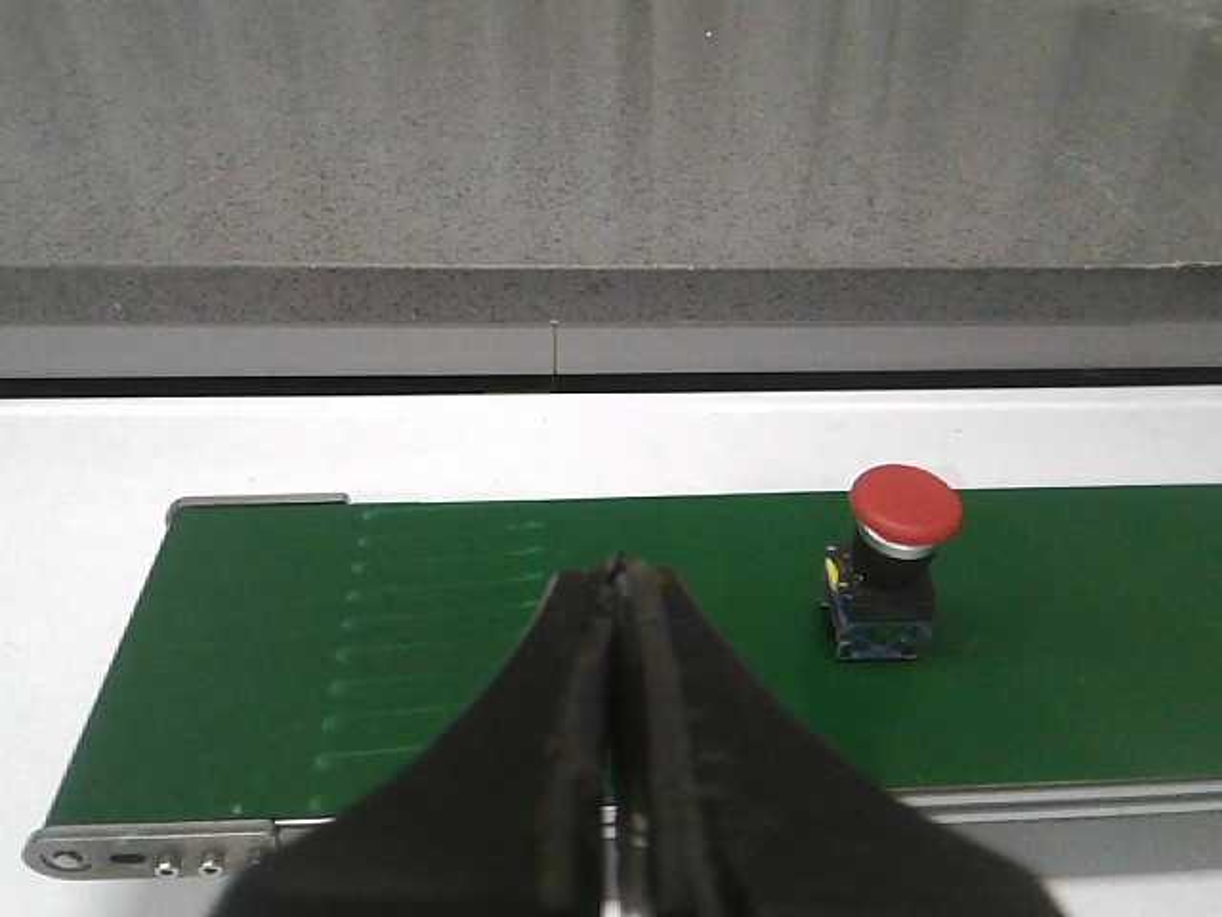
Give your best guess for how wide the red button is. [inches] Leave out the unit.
1.5
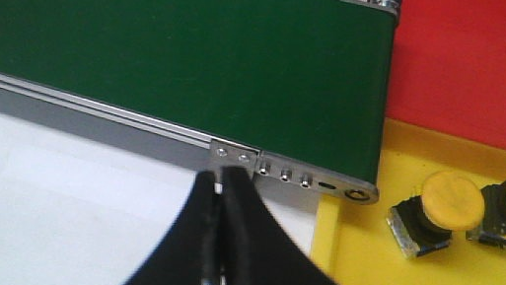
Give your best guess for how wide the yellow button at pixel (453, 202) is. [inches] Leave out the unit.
1.5
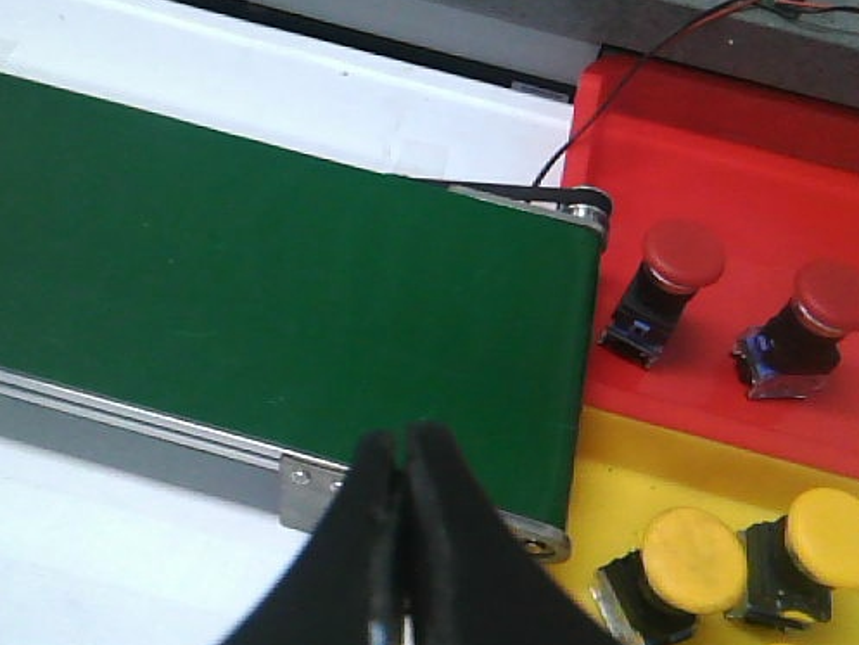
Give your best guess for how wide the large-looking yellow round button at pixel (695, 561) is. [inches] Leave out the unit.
1.4
